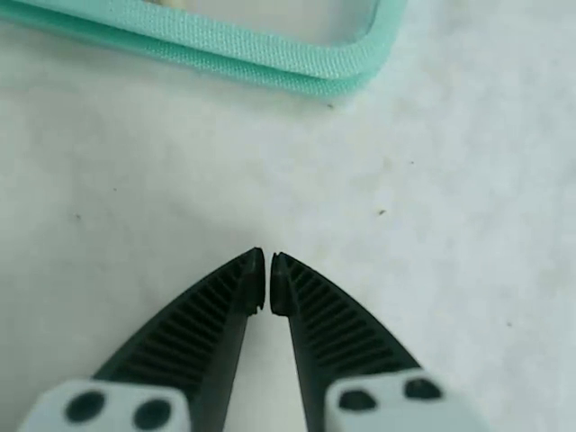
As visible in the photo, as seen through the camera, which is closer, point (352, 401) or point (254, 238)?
point (352, 401)

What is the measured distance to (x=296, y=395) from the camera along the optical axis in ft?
0.480

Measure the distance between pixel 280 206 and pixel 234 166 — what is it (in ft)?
0.077

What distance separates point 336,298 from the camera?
0.111 metres

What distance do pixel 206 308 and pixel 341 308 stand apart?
3.6 centimetres

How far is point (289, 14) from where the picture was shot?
0.534 ft

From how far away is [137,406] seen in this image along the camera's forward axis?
0.071 metres

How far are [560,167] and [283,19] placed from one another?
0.402ft

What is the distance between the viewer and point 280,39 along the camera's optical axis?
0.496 feet

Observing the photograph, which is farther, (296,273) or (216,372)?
(296,273)

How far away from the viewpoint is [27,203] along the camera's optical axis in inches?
6.01

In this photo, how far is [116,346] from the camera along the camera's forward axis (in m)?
0.147

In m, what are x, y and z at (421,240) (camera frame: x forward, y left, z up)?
(0.153, -0.047, -0.009)

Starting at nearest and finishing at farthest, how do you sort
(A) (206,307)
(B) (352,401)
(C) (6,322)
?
(B) (352,401)
(A) (206,307)
(C) (6,322)

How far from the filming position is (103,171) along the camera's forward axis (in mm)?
155

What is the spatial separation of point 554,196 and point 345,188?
8.0cm

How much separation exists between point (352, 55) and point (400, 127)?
3.3 centimetres

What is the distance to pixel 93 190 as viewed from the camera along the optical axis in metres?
0.154

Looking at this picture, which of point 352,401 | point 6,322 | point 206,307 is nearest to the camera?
point 352,401

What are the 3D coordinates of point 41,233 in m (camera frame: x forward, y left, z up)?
(0.151, 0.095, -0.006)

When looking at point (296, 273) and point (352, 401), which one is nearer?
point (352, 401)

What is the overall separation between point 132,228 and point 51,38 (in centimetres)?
8.3

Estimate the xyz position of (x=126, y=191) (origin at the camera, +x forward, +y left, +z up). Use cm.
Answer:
(15.4, 6.5, 0.9)
